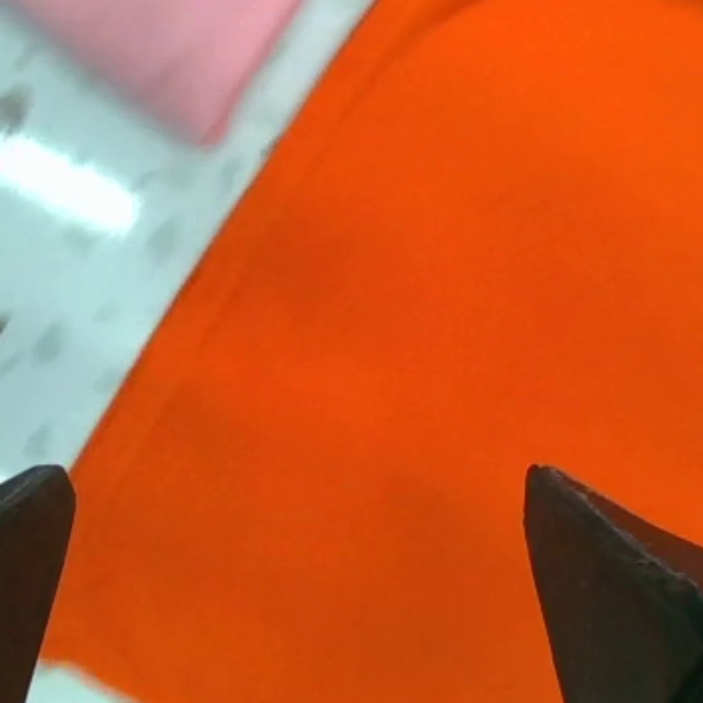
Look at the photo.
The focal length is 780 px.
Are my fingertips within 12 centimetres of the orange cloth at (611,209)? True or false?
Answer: false
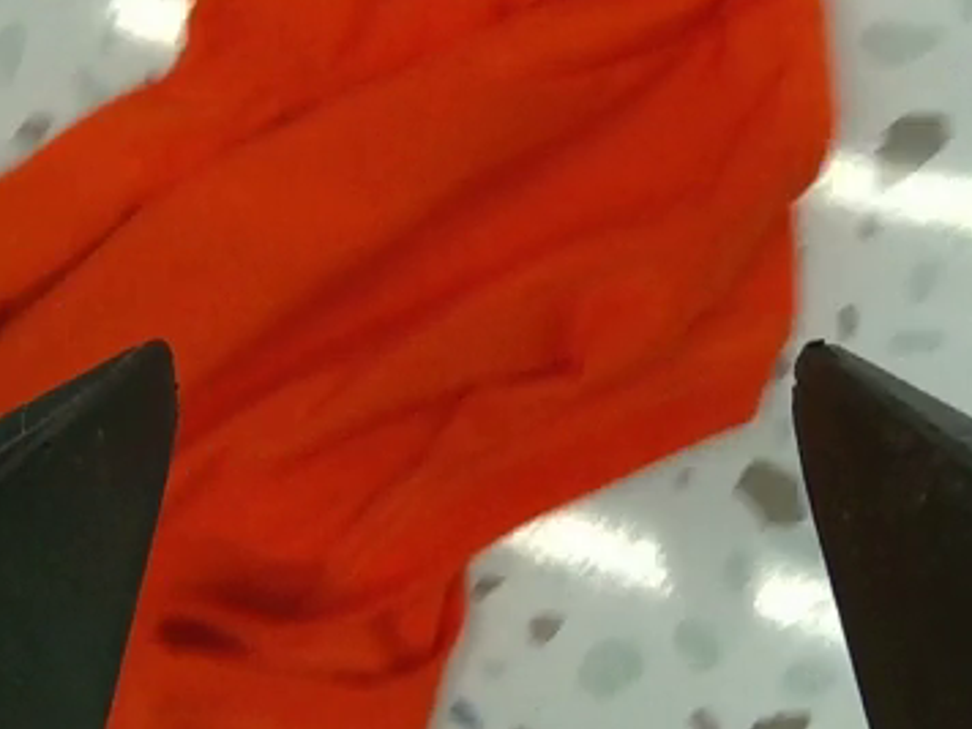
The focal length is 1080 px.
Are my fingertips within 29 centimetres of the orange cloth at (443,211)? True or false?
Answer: true
